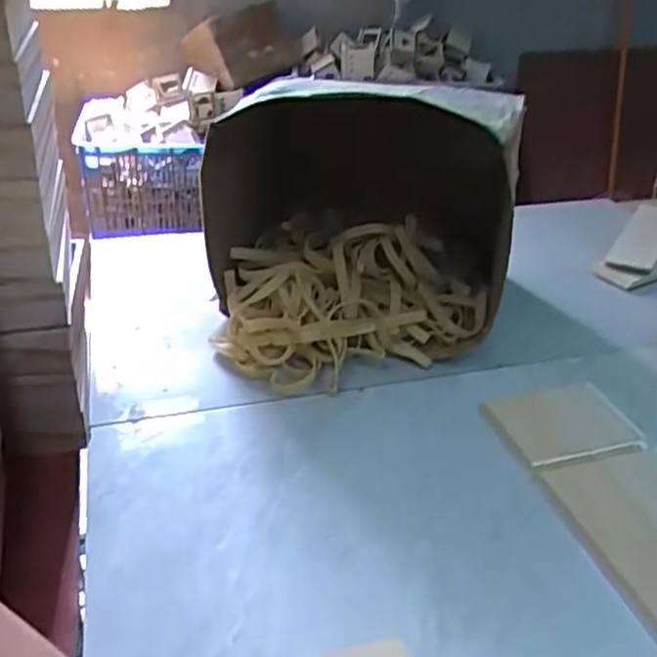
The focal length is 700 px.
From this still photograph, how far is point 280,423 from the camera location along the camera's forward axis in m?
0.633

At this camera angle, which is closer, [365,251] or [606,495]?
[606,495]

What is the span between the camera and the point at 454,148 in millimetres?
761

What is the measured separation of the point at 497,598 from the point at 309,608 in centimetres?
12.6

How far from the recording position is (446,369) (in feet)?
2.311

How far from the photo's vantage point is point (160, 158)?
75.59 inches

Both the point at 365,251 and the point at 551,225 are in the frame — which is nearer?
the point at 365,251

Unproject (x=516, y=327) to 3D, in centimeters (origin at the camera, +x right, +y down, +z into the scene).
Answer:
(20.3, -0.2, 75.9)

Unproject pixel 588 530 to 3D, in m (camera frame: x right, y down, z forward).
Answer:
(0.195, 0.152, 0.529)

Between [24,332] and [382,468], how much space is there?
1.644ft

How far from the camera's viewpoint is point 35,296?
827mm

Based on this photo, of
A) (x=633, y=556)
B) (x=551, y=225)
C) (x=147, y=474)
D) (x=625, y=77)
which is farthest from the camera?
(x=625, y=77)

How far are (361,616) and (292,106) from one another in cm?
44.7

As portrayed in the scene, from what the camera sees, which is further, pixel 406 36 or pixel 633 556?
pixel 406 36

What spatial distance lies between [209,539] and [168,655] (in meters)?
0.092

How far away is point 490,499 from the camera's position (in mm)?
548

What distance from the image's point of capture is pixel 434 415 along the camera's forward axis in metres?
0.636

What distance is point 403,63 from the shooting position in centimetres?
198.1

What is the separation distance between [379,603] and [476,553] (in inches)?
3.30

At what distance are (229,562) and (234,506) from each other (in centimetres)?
5.5

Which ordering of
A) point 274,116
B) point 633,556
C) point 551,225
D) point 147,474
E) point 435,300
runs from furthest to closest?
point 551,225 > point 435,300 > point 274,116 > point 147,474 > point 633,556

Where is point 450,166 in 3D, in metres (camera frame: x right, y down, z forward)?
(0.139, -0.185, 0.805)

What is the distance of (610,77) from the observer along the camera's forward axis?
2472 mm
